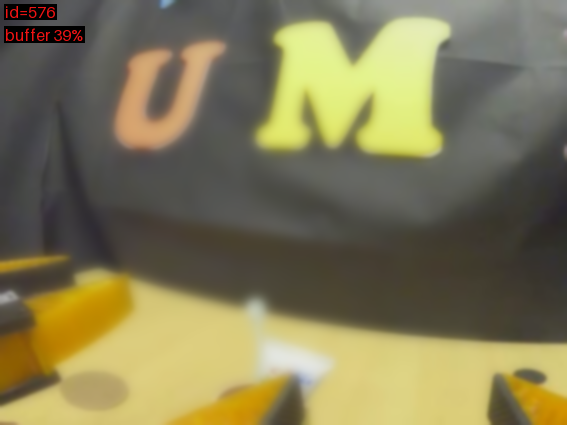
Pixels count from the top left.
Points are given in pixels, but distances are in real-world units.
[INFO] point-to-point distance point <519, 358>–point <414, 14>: 0.876m.
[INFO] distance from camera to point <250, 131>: 0.855m.
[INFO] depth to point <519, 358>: 0.532m.
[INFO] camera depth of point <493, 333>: 0.629m.
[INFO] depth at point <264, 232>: 0.814m.
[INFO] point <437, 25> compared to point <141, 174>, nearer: Point <437, 25>.
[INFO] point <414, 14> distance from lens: 0.693m.
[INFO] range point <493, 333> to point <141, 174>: 1.007m.
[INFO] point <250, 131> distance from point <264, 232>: 0.269m.
